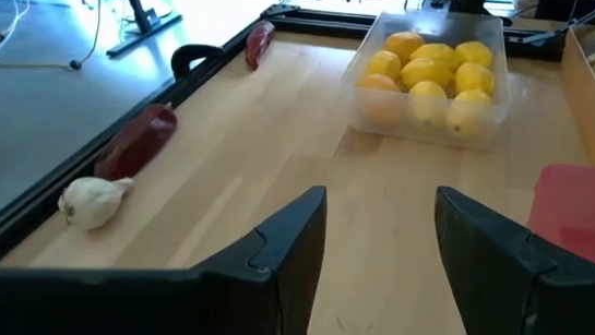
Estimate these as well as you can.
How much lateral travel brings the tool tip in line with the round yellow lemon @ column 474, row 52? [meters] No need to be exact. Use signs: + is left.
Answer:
-0.16
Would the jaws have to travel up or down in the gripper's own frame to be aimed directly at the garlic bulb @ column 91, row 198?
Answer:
down
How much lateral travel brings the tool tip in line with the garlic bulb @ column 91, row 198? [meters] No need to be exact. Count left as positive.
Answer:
0.24
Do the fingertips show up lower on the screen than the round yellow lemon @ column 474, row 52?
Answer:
yes
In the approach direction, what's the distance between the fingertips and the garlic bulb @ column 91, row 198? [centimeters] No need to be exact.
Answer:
18
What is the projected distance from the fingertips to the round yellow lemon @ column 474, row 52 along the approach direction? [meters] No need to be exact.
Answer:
0.42
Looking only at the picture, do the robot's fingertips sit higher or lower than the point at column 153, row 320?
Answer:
higher
